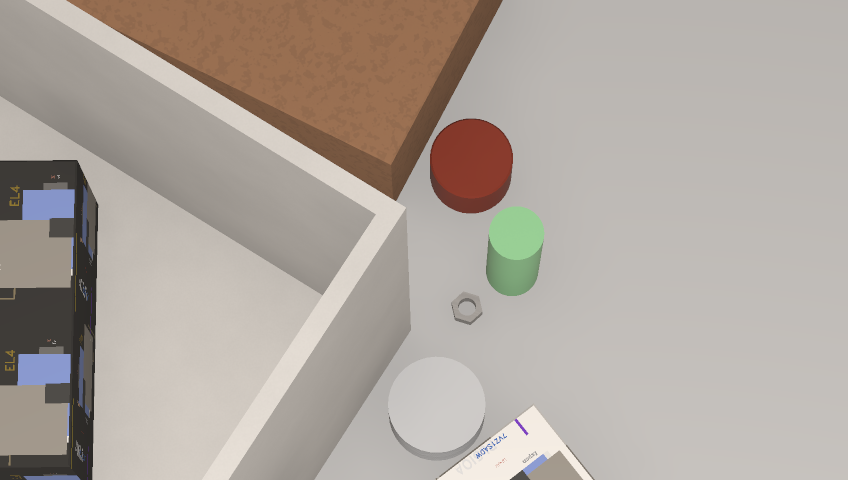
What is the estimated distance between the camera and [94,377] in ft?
4.035

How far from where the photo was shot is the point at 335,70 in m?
1.193

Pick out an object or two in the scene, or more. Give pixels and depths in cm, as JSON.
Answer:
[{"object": "cylinder", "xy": [436, 408], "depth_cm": 120.8}]

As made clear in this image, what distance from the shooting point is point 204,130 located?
106.9cm

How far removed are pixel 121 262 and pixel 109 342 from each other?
0.124 feet

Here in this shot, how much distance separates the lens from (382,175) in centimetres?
120.8

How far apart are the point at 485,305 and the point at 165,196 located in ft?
0.512

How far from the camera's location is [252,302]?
124.0 centimetres

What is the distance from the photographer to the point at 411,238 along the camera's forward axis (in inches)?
49.20

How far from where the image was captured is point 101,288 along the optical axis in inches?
48.87

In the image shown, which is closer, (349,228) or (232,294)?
(349,228)

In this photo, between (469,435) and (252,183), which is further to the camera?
(469,435)

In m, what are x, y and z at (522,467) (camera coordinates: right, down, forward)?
(0.044, 0.101, 1.195)

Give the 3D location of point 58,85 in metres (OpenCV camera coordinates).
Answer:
(-0.157, -0.066, 1.160)

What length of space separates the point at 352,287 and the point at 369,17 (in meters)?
0.215

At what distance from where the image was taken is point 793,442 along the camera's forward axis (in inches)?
48.26

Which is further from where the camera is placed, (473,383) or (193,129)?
(473,383)

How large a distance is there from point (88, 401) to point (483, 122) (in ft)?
0.718
